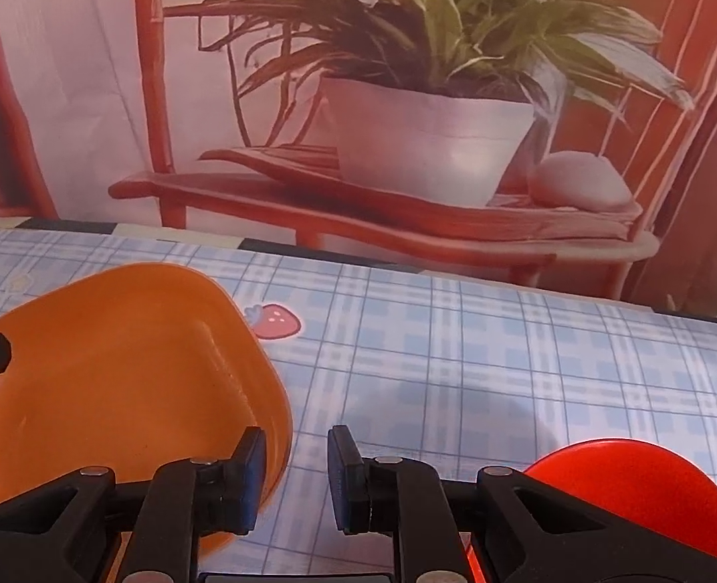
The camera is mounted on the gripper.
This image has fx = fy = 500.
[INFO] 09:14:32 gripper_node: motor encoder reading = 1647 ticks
Input: Depth ordering question: the spot at pixel (544, 384) in front of the spot at pixel (370, 221) relative to the camera? Write 1 for yes and 0 for no.
Output: 1
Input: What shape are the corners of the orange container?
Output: rounded
Input: In this photo, does the spot at pixel (190, 51) lie less than 600 millimetres from the point the shot was taken from? Write 1 for yes and 0 for no.
Output: 1
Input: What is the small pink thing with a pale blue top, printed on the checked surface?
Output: a strawberry
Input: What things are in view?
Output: An orange container, a red rounded object, a checked cloth, dark gripper jaws, and a backdrop picture of a potted plant on a reddish bench.
Input: Determine whether the red bowl at (647, 495) is positioned farther from the camera than the spot at pixel (536, 34). Write 1 for yes and 0 for no.
Output: 0
Input: What depth would a depth sensor at the camera report for the spot at pixel (563, 5)? [millimeters] Roughly is fine.
Output: around 246 millimetres
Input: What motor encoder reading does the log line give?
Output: 1647 ticks
